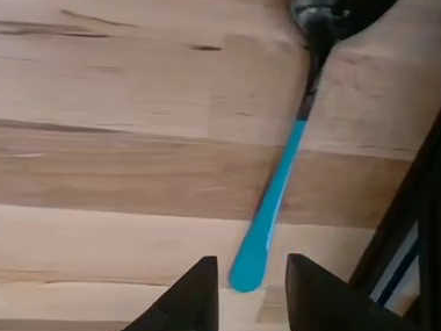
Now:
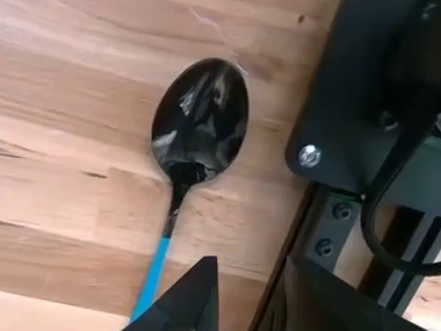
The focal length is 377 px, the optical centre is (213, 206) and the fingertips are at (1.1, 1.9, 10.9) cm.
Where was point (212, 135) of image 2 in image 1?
out of view
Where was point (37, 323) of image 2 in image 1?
[147, 240]
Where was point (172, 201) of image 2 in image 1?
[308, 72]
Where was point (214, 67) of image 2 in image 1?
out of view
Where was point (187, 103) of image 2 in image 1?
out of view
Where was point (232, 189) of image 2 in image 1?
[384, 43]
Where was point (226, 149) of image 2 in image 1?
out of view
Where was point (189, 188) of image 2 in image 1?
[330, 51]
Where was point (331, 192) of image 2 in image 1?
out of view
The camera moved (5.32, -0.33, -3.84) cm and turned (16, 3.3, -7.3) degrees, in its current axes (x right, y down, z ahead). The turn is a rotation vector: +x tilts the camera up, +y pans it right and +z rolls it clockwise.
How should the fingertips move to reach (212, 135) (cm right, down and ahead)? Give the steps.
Match in image 1: out of view, so can't triangulate
Depth by eye: about 17.0 cm
Right of the camera = (x - centre x) * depth / focal length = (212 - 213) * 17.0 / 377 = 0.0 cm
Down from the camera = (y - centre y) * depth / focal length = (135 - 206) * 17.0 / 377 = -3.2 cm
Offset = (right, down, depth) - fingertips = (0.0, -3.2, 17.0) - (1.1, 1.9, 10.9) = (-1.1, -5.1, 6.1) cm
Would closing now pinch that exact spot? no
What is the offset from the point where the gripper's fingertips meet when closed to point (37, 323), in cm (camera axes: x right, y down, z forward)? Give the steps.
Match in image 1: (147, 240)
Lens distortion: small
Without the rotation = (147, 240) rotated by (-16, -3.3, 7.3) degrees = (108, 342)
Parallax in x = 108 - 37 = 71 px
Pixels from centre = 108 - 213 = -105 px
Depth = (focal length * move right - pixels from centre * move ahead) / parallax = (377 * 5.32 - (-105) * (-3.84)) / 71 = (2005.64 - 403.2) / 71 = 1602.44 / 71 = 22.6 cm
Right of the camera = (x - centre x) * depth / focal length = (37 - 213) * 22.6 / 377 = -10.6 cm
Down from the camera = (y - centre y) * depth / focal length = (323 - 206) * 22.6 / 377 = 7.0 cm
Offset = (right, down, depth) - fingertips = (-10.6, 7.0, 22.6) - (1.1, 1.9, 10.9) = (-11.7, 5.1, 11.7) cm
Would closing now pinch that exact spot? no
